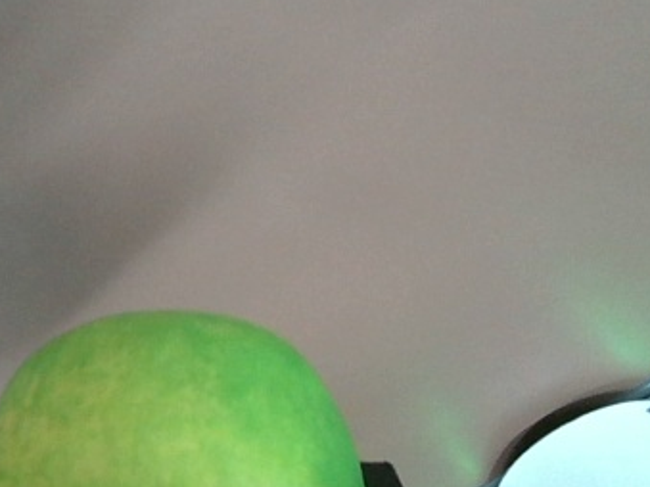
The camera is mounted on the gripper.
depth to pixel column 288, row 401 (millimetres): 136
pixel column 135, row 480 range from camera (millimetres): 114
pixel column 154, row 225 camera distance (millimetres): 332
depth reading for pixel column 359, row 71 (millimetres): 318
